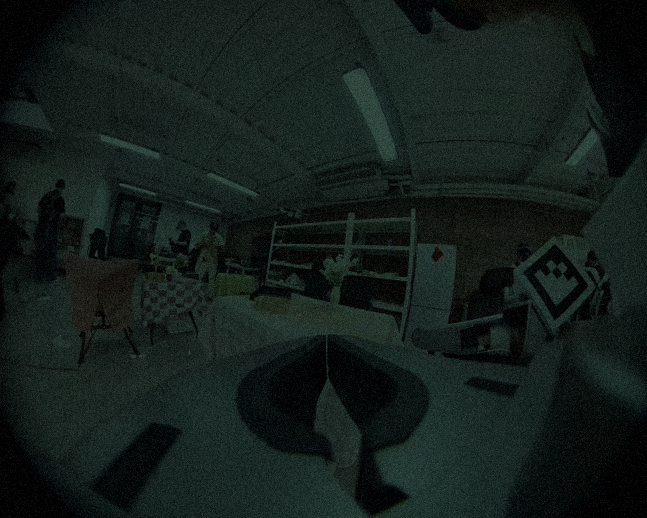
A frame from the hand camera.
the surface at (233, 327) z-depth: 0.60 meters
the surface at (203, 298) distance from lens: 1.45 meters
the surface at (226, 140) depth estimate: 2.03 meters
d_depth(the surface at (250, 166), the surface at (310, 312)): 2.06 meters
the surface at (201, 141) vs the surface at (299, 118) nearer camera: the surface at (299, 118)
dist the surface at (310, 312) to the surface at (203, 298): 1.43 meters
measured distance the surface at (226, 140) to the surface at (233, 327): 3.00 meters
